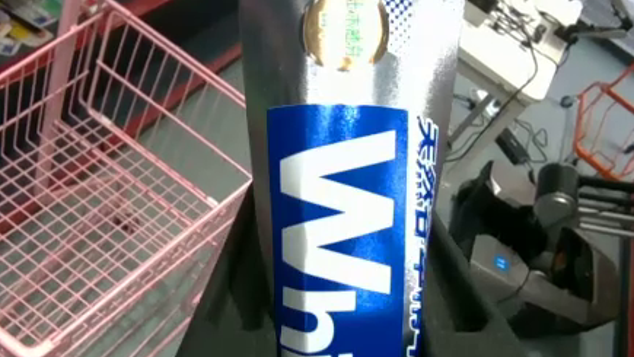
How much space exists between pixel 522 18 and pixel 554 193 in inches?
20.22

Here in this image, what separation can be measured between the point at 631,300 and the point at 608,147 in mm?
989

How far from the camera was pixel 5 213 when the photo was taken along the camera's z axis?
44.81 inches

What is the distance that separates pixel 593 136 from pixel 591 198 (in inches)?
50.73

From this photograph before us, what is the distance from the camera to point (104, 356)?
3.685 feet

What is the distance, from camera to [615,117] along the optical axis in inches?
112.74

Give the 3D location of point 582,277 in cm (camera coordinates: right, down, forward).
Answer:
(88.9, 33.8, 165.3)

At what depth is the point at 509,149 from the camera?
7.570 ft

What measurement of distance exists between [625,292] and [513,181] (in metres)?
0.740

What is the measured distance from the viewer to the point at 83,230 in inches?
49.96

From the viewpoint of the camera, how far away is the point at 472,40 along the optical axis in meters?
1.256

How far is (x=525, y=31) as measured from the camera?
4.495 feet

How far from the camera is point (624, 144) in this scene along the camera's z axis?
9.030 ft

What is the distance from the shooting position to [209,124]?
5.528 ft

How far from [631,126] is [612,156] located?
41.8 centimetres

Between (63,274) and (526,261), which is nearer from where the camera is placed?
(63,274)

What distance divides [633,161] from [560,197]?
1633mm

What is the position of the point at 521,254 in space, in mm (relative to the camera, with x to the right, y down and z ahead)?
(688, 261, 1662)

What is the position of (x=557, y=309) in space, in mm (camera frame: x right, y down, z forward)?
(740, 409, 1508)
